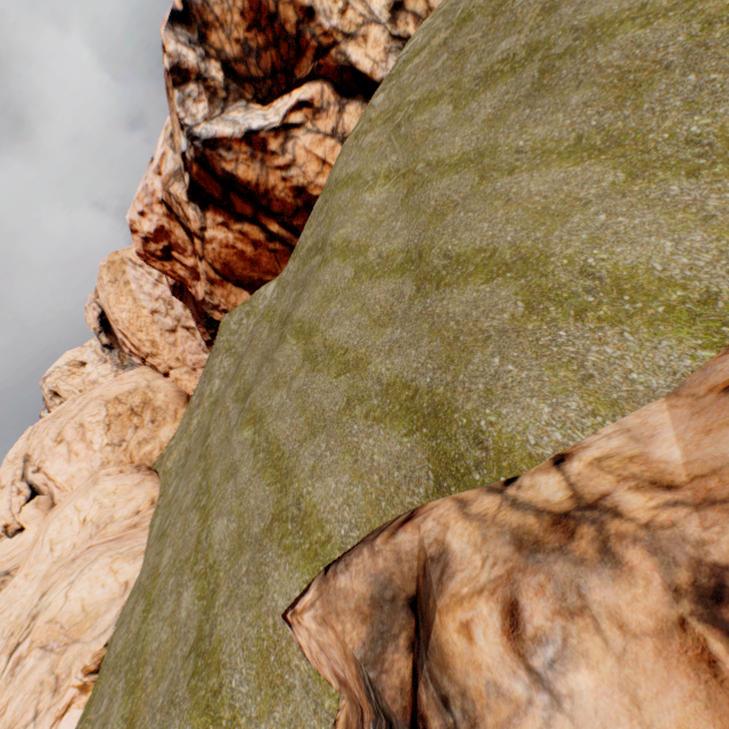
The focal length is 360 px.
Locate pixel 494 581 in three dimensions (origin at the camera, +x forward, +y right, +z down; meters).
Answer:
(3.12, 1.12, 1.86)

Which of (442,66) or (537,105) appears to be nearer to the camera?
(537,105)

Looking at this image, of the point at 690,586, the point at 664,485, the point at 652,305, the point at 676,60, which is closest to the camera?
the point at 690,586

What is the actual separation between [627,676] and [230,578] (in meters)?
7.99

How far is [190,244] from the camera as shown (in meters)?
28.4

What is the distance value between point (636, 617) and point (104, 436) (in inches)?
1466

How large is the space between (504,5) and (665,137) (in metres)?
8.96

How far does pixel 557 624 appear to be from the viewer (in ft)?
8.43

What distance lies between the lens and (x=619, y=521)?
2.70 meters

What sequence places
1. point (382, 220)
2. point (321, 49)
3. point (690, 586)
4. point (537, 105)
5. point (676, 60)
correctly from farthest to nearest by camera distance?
1. point (321, 49)
2. point (382, 220)
3. point (537, 105)
4. point (676, 60)
5. point (690, 586)

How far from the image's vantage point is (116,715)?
872 centimetres

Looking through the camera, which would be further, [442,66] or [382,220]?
[442,66]

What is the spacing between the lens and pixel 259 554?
25.2 ft

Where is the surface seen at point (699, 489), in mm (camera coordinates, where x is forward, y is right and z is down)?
(2525, 2324, 864)

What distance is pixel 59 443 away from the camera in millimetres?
32000

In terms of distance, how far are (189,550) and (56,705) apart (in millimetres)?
8425

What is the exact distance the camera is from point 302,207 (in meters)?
21.4

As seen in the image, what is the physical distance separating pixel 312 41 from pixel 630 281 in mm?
19604

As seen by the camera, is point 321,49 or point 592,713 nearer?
point 592,713

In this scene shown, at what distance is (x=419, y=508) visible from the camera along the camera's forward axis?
222 inches

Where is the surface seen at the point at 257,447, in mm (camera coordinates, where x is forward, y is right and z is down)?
(10461, -3057, 2370)

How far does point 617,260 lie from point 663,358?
68.1 inches

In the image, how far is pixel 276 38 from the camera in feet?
59.5
